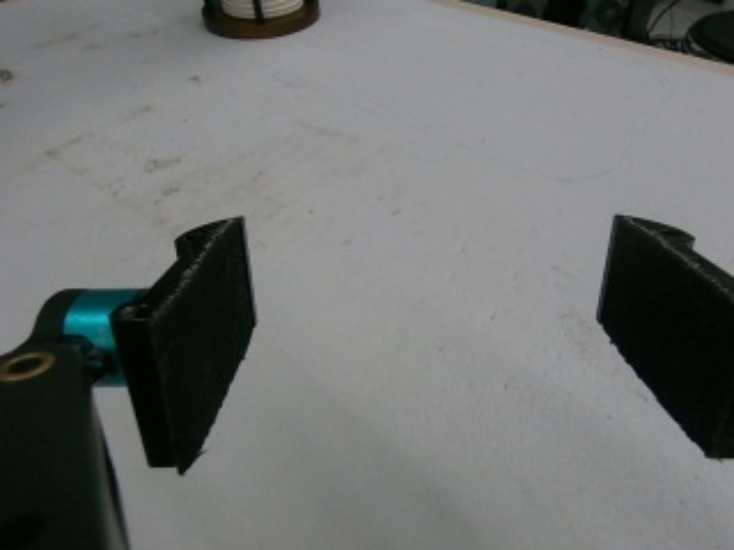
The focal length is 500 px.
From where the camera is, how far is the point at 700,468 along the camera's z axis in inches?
6.36

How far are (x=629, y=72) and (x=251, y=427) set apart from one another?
1.193 ft

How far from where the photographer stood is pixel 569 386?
185 millimetres

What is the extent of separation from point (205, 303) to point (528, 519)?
125 mm

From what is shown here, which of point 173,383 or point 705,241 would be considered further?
point 705,241

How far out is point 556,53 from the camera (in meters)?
0.39

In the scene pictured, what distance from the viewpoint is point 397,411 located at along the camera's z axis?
182mm

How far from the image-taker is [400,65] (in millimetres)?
386

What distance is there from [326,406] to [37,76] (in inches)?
14.99

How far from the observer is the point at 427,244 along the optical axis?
0.24 m

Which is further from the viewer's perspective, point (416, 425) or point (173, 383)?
point (416, 425)

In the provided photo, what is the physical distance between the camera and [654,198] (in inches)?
10.22

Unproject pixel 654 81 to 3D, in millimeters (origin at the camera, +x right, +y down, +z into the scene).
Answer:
(209, -141, 351)

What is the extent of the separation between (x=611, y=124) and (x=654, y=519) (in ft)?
0.81

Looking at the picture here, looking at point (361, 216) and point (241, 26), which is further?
point (241, 26)

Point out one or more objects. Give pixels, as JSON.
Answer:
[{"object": "holder", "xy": [260, 21]}]

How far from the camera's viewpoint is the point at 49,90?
0.38m

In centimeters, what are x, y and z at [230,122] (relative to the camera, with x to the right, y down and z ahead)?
(-9.0, -10.1, 33.4)
